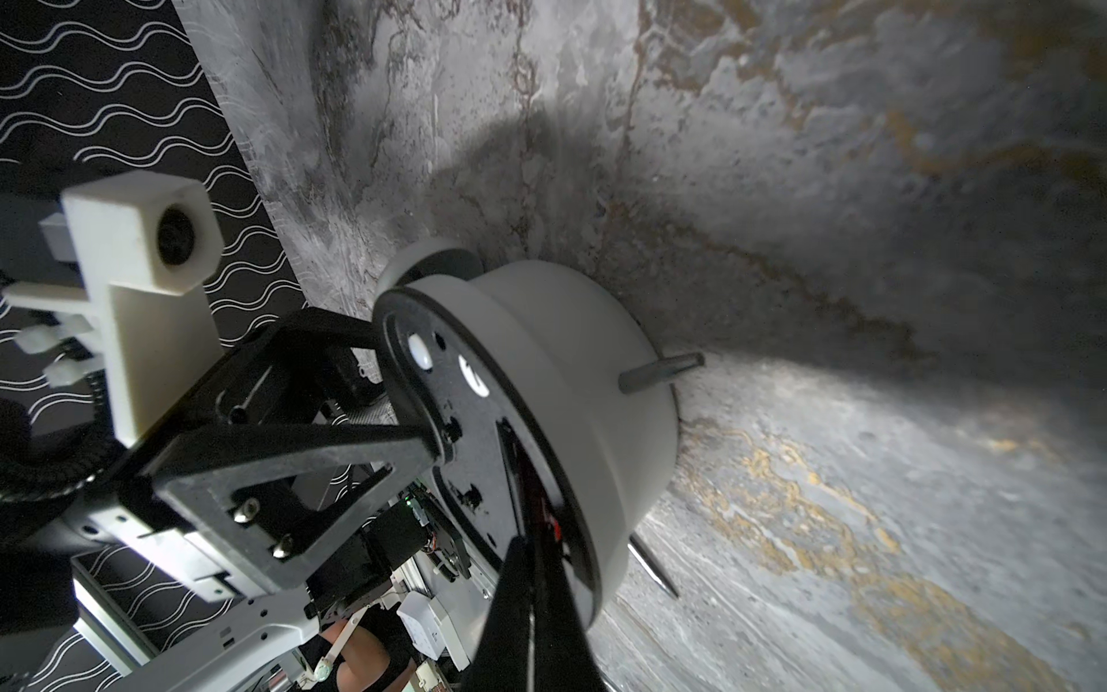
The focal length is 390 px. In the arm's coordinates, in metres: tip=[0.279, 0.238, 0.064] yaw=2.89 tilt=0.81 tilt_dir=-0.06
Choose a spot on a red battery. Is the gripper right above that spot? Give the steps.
Red battery: pixel (557, 532)
Where the gripper would land: (668, 428)
Error right in the picture ~ 0.003 m
Error up in the picture ~ 0.012 m, after correcting for the viewing angle (in raw pixels, the point is below the landing spot)
Picture right, in the arm's axes = (cos(yaw), sin(yaw)) = (cos(2.89), sin(2.89)) = (-0.969, 0.249)
Picture up, in the arm's axes = (-sin(yaw), cos(yaw)) = (-0.249, -0.969)
Move = error right * picture right + error up * picture up = 0.003 * (-0.969, 0.249) + 0.012 * (-0.249, -0.969) = (-0.006, -0.011) m
New position = tip + move = (0.279, 0.238) + (-0.006, -0.011) = (0.273, 0.227) m
Length of the move = sqrt((-0.006)**2 + (-0.011)**2) = 0.013 m
Lined up (within 0.02 m)? 0.013 < 0.02, so yes
